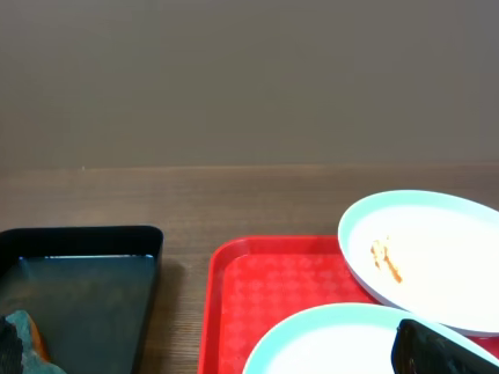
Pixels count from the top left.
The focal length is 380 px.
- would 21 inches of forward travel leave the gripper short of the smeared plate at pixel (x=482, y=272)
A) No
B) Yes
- A
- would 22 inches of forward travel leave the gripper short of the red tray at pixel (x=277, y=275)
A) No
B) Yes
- A
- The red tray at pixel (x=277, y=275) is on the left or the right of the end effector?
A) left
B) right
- B
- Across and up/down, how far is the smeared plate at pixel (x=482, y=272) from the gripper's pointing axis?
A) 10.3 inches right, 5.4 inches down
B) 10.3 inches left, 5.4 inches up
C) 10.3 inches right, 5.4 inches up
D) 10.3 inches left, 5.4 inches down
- A
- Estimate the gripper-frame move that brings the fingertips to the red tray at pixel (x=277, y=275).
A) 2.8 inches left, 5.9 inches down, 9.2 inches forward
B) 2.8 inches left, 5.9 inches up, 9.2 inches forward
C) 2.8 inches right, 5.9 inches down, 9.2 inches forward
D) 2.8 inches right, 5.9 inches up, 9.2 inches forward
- C
